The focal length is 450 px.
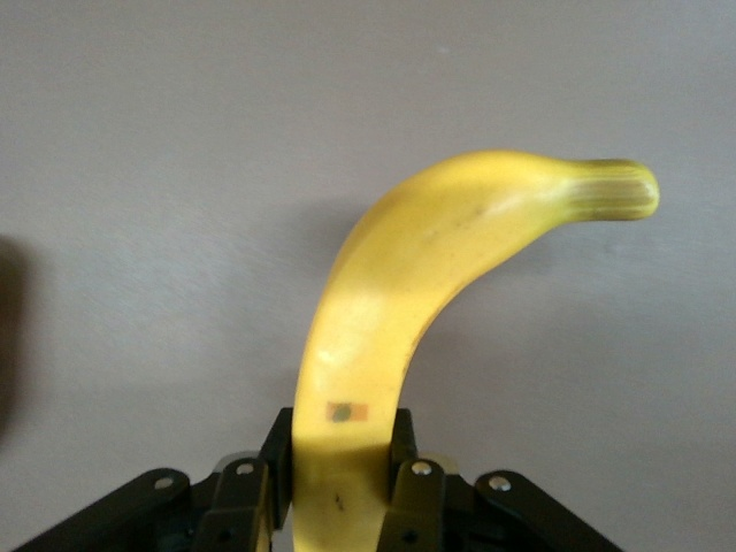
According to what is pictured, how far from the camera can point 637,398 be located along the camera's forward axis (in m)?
0.225

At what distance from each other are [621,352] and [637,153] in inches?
3.94

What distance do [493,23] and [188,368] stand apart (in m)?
0.226

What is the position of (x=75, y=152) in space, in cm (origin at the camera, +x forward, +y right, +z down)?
(21.2, -14.3, -6.2)

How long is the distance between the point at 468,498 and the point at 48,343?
21.0 centimetres

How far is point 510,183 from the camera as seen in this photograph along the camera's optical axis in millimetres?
127

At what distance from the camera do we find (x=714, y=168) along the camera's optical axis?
22.2 cm

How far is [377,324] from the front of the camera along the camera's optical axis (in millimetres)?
127

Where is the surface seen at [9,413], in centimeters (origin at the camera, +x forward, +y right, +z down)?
(21.6, -17.7, 6.5)

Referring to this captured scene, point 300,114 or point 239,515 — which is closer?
point 239,515

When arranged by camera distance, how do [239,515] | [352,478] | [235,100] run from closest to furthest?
[239,515] → [352,478] → [235,100]

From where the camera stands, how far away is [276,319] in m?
0.218

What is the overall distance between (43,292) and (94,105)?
9.4cm

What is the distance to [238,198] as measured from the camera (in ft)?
0.706

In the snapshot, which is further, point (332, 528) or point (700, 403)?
point (700, 403)

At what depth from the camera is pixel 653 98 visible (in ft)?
0.722

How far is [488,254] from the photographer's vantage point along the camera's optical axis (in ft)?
0.432

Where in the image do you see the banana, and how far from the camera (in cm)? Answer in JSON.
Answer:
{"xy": [426, 276], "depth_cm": 12.7}
